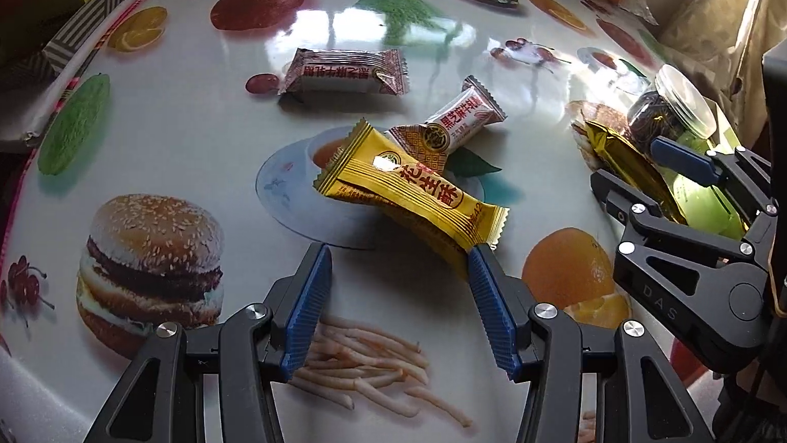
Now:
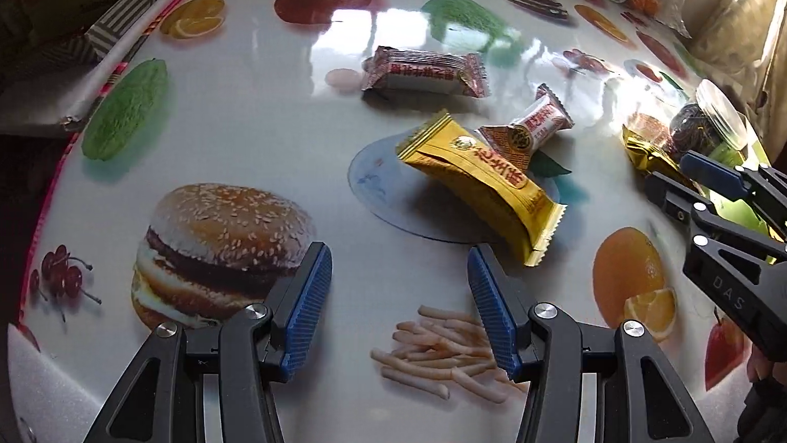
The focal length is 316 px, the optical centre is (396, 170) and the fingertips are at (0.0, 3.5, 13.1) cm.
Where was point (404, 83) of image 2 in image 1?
[319, 84]
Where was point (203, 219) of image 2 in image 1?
[131, 228]
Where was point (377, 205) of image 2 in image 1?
[280, 211]
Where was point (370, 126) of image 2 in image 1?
[282, 131]
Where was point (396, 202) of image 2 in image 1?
[298, 208]
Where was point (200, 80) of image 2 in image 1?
[139, 92]
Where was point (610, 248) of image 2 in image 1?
[545, 251]
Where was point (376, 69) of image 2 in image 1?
[292, 72]
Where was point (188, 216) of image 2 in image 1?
[118, 226]
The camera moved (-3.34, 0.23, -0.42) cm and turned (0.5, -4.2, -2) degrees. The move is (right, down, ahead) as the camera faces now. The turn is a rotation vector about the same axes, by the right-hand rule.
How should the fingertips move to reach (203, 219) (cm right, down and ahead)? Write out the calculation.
Match in image 1: (131, 228)
Lens distortion: too large to triangulate
Estimated depth ≈ 12.6 cm
Right of the camera ≈ -9.0 cm
Down from the camera ≈ 2.3 cm
Offset = (right, down, depth) - fingertips = (-9.0, 2.3, 12.6) - (0.0, 3.5, 13.1) = (-9.0, -1.2, -0.5) cm
Between the fingers? no
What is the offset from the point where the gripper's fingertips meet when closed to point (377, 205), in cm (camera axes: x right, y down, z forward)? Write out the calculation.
Match in image 1: (280, 211)
Lens distortion: too large to triangulate
Estimated depth ≈ 14.1 cm
Right of the camera = (x - centre x) · depth / focal length = (377 - 396) · 14.1 / 316 = -0.8 cm
Down from the camera = (y - centre y) · depth / focal length = (205 - 170) · 14.1 / 316 = 1.6 cm
Offset = (right, down, depth) - fingertips = (-0.8, 1.6, 14.1) - (0.0, 3.5, 13.1) = (-0.8, -1.9, 1.0) cm
Between the fingers? no
